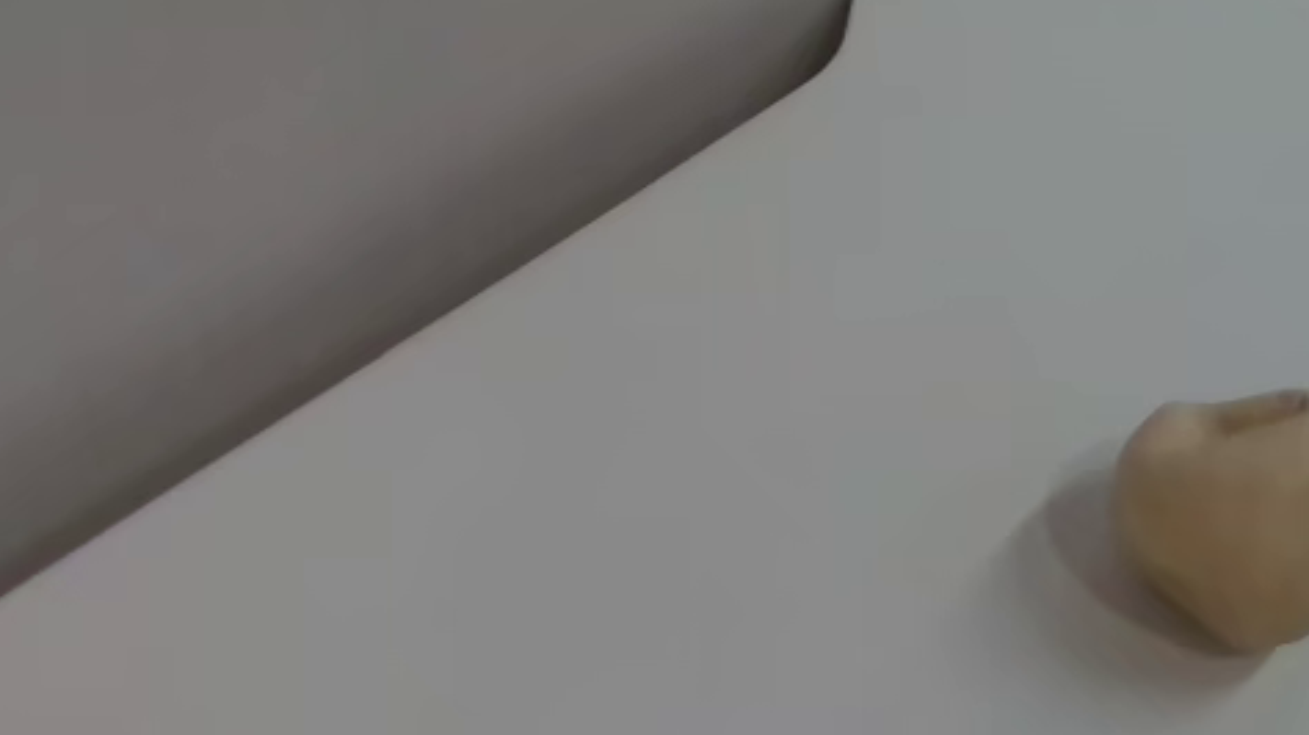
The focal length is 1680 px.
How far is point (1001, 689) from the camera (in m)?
0.362
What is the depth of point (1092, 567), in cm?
38.4
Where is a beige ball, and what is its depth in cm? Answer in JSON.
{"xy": [1249, 518], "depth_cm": 34.6}
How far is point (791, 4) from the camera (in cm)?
48.2
